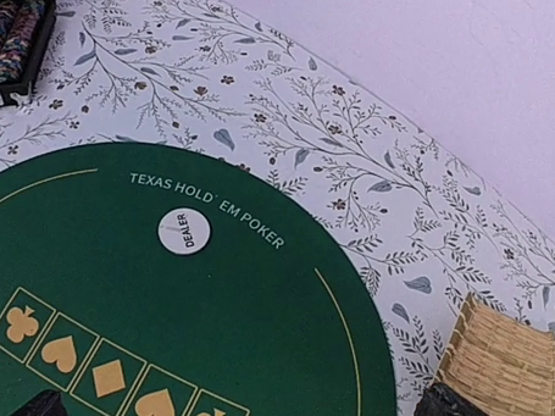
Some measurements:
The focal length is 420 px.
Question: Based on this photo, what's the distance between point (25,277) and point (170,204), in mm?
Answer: 153 mm

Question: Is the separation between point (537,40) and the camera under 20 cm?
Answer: no

